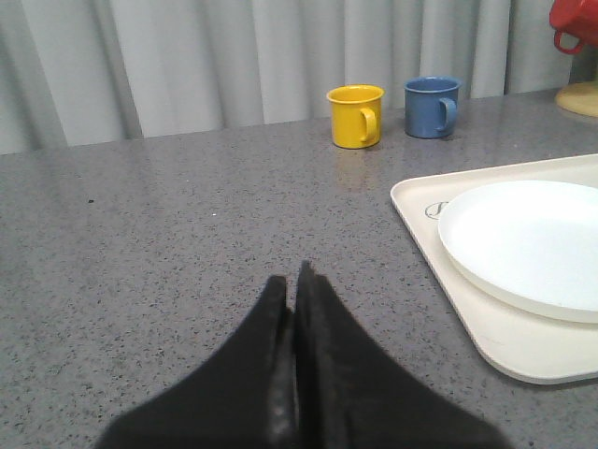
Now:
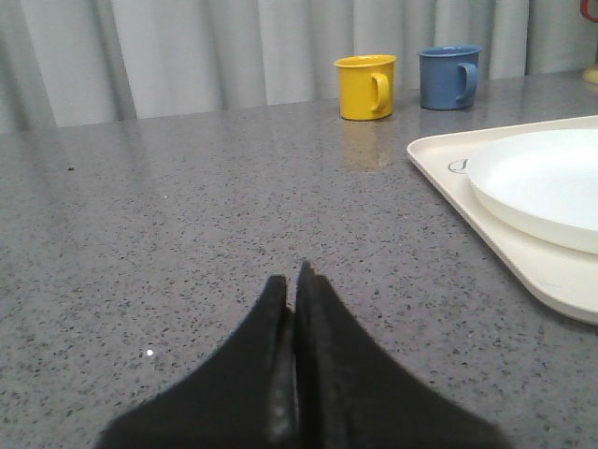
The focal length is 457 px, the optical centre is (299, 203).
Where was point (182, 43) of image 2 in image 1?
[185, 68]
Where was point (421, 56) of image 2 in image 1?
[406, 89]
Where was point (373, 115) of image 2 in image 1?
[362, 144]
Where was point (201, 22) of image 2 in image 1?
[202, 49]
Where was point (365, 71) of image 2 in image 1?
[355, 107]
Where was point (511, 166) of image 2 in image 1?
[478, 214]
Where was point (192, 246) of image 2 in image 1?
[209, 293]
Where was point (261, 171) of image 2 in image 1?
[262, 208]
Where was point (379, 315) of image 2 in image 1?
hidden
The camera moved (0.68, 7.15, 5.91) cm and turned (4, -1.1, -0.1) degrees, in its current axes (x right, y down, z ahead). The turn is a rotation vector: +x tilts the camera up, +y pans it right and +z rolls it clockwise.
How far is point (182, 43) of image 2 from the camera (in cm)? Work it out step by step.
Match in image 1: (185, 68)
Lens distortion: small
Corrected for the turn = (185, 68) rotated by (-4, 1.1, 0.1) degrees = (196, 102)
Shift in y = 102 - 43 = 59 px
Pixels from centre = 102 - 203 = -101 px
Depth = (focal length * move down - pixels from centre * move ahead) / shift = (457 * 7.15 - (-101) * 5.91) / 59 = (3267.55 - (-596.91)) / 59 = 3864.46 / 59 = 65.5 cm
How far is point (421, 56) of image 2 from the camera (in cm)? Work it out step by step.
Match in image 1: (406, 89)
Lens distortion: small
Corrected for the turn = (406, 89) rotated by (-4, 1.1, 0.1) degrees = (414, 122)
Shift in y = 122 - 56 = 66 px
Pixels from centre = 122 - 203 = -81 px
Depth = (focal length * move down - pixels from centre * move ahead) / shift = (457 * 7.15 - (-81) * 5.91) / 66 = (3267.55 - (-478.71)) / 66 = 3746.26 / 66 = 56.8 cm
